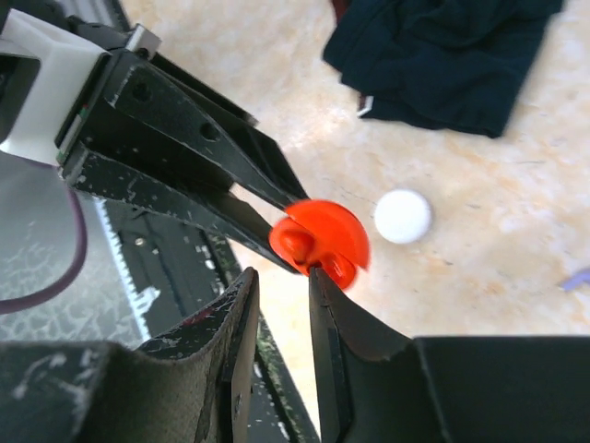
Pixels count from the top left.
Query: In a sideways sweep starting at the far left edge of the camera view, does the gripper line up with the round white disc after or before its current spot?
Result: after
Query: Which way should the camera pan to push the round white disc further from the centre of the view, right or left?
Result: left
